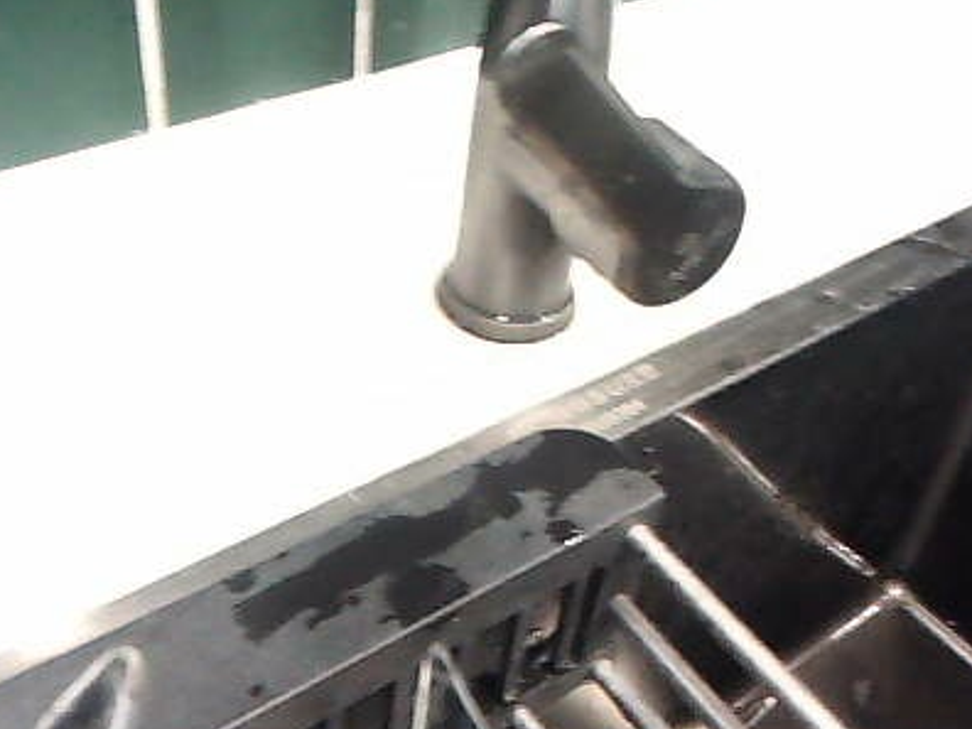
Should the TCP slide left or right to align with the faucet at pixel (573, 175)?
Right.
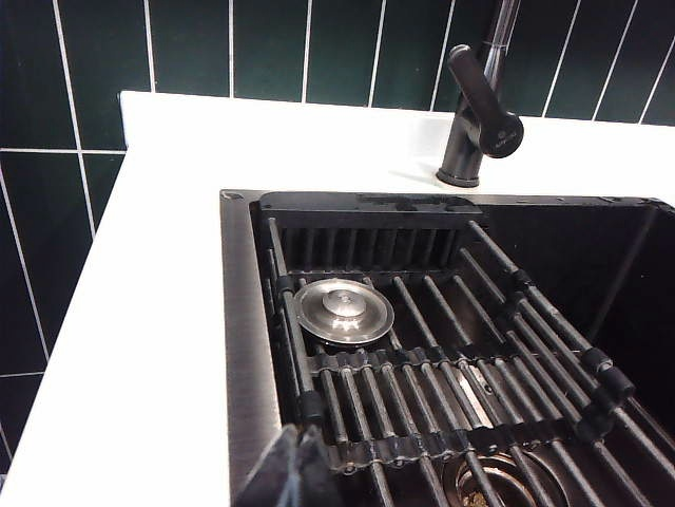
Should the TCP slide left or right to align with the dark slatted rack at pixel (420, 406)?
Right.
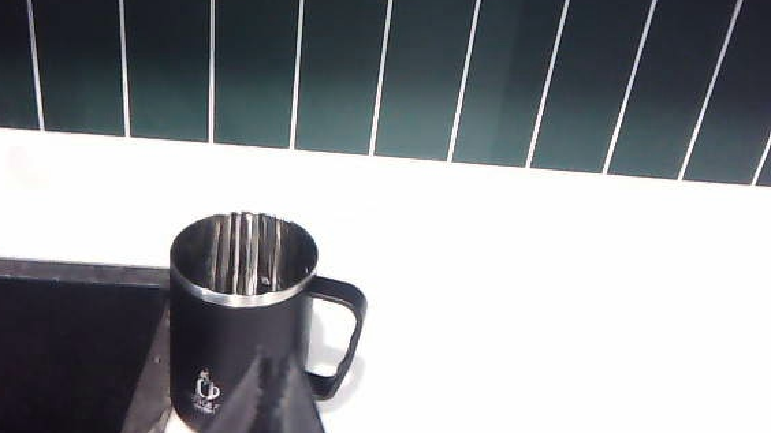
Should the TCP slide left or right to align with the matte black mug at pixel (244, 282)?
Left.
